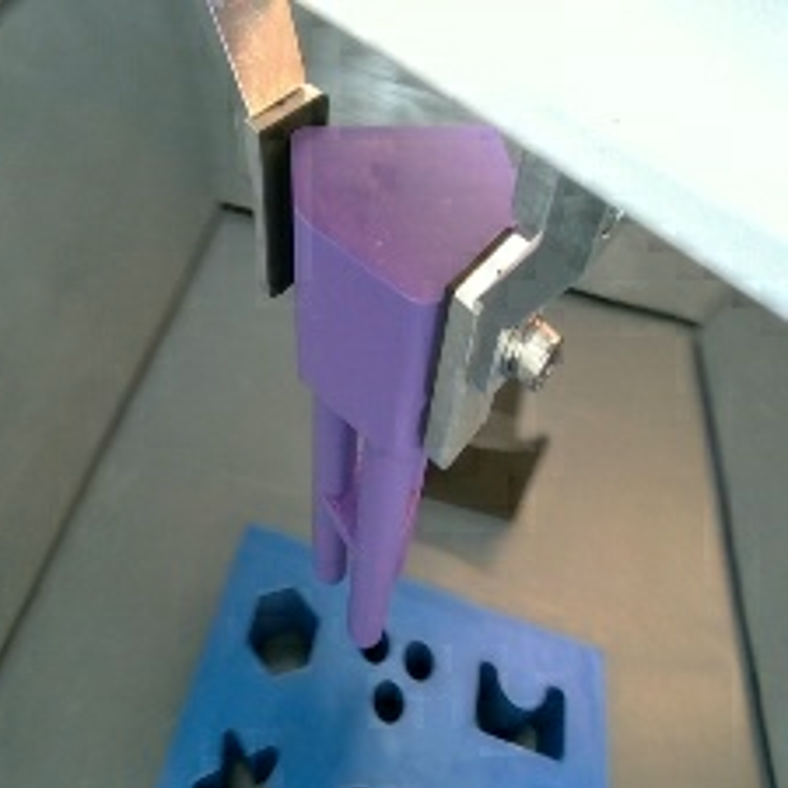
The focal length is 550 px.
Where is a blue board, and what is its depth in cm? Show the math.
Pixel: (474, 744)
Endpoints: (183, 712), (604, 712)
Size in pixels = 604 − 183 = 421 px
Physical size ≈ 23.7 cm
Depth = focal length × physical size ÷ size in pixels = 550 × 23.7 ÷ 421 = 31.0 cm
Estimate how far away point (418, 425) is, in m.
0.15
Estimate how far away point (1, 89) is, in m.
0.42
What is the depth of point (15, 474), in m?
0.38
